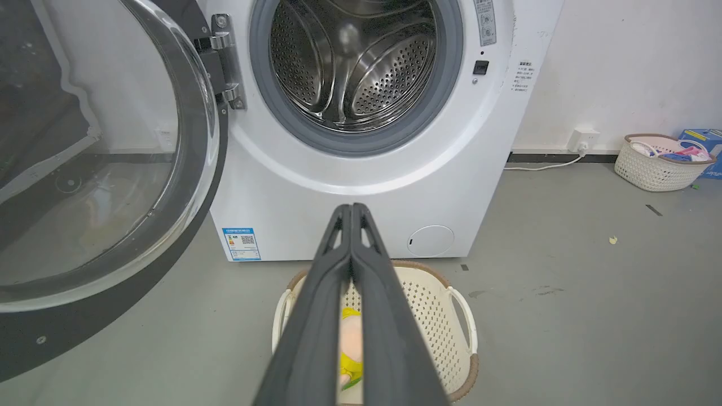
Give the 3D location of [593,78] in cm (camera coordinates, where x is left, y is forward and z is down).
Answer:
(-87.8, 97.4, -43.9)

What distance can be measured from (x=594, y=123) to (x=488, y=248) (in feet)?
2.66

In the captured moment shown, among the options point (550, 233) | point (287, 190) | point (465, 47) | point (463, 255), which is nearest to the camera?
point (465, 47)

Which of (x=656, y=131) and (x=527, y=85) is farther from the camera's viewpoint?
(x=656, y=131)

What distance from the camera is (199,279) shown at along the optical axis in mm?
670

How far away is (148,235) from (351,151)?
346mm

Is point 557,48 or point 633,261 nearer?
point 633,261

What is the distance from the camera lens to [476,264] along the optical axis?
2.393ft

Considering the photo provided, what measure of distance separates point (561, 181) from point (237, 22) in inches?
47.58

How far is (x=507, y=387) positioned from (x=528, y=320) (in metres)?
0.17

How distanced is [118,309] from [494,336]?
2.158 ft

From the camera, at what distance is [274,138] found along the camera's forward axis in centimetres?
50.9

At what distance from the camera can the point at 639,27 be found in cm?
86.6

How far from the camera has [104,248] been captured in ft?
0.95

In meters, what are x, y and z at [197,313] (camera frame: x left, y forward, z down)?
(0.352, 0.600, 0.260)

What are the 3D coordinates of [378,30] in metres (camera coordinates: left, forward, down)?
(-0.058, 0.727, -0.447)

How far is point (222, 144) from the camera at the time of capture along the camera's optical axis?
0.43 meters

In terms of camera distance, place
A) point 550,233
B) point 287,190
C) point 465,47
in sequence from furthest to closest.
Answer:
point 550,233, point 287,190, point 465,47

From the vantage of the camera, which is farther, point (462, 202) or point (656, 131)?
point (656, 131)

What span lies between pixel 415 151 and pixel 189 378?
1.978 ft

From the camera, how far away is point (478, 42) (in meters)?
0.43

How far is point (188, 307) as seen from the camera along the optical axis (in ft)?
2.00

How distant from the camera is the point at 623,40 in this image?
0.89m
